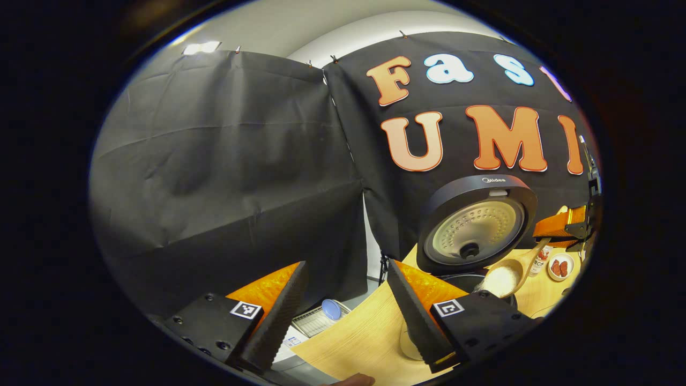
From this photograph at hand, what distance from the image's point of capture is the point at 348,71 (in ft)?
2.824

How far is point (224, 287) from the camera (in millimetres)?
391

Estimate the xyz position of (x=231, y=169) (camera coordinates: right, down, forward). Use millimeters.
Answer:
(-374, -96, 481)

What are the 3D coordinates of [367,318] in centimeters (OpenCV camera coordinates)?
(7.4, 42.3, 38.2)

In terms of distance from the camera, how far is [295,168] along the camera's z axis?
0.699m

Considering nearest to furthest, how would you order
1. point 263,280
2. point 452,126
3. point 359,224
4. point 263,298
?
point 263,298, point 263,280, point 452,126, point 359,224

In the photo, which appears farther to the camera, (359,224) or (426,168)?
(359,224)

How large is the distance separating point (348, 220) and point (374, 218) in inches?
8.51

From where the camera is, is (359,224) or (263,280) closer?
(263,280)

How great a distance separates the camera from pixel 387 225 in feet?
3.606

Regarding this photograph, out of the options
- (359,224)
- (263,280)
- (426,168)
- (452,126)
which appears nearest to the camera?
(263,280)

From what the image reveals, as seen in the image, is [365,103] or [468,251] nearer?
[468,251]

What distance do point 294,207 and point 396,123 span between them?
2.251 feet

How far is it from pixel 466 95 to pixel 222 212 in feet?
3.464

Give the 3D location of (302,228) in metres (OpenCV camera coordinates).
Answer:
(-0.167, 0.158, 0.683)

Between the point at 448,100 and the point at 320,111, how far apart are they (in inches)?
27.21

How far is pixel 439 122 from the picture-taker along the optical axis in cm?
62.4

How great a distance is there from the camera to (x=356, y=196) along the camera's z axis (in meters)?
1.016

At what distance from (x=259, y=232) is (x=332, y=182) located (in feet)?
1.565

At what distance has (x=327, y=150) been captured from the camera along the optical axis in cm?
87.5

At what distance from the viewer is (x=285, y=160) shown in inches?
26.24

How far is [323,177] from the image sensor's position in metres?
0.831

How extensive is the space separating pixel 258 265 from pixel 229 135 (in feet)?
1.739
